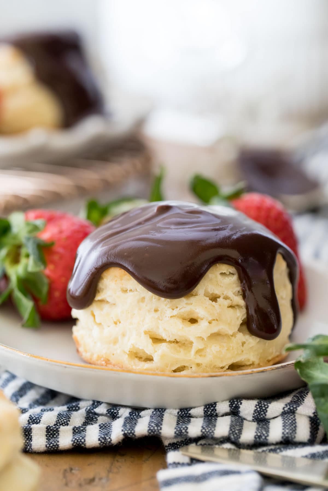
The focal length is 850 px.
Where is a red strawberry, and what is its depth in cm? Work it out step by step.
Pixel: (257, 213)
Edge pixels: (196, 174), (306, 294)
Apparent span = √((306 − 196)² + (294 − 174)²) = 163 px
True span ≈ 5.6 cm
Depth = focal length × true span / apparent span = 850 × 5.6 / 163 = 29.2 cm
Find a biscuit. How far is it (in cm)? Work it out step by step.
Pixel: (178, 325)
Edge pixels: (73, 328), (292, 322)
Apparent span = √((292 − 73)² + (328 − 322)²) = 219 px
True span ≈ 6.1 cm
Depth = focal length × true span / apparent span = 850 × 6.1 / 219 = 23.7 cm
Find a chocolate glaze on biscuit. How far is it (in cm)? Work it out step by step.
Pixel: (187, 256)
Edge pixels: (81, 244), (297, 268)
Apparent span = √((297 − 81)² + (268 − 244)²) = 217 px
True span ≈ 6.1 cm
Depth = focal length × true span / apparent span = 850 × 6.1 / 217 = 23.9 cm
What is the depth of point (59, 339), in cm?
26.6
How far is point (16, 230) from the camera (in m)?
0.28
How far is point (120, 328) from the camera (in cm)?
23.8
